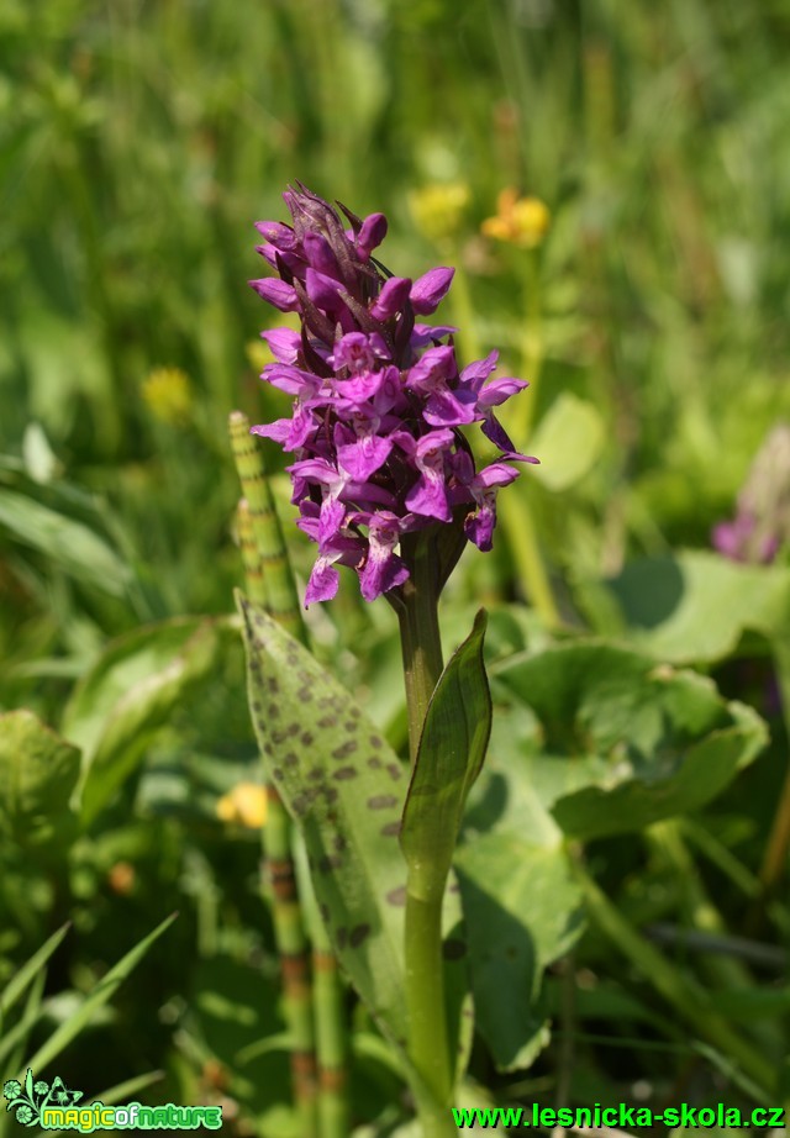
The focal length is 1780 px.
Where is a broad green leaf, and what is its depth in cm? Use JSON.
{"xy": [342, 818], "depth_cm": 31.0}
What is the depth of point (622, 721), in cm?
37.3
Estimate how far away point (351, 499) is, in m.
0.271
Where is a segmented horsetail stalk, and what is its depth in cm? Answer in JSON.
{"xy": [274, 836], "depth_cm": 34.2}
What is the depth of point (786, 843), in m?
0.396
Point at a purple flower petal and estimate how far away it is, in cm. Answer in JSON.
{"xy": [382, 557], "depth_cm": 27.1}
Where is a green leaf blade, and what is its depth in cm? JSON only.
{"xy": [447, 765], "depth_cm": 27.8}
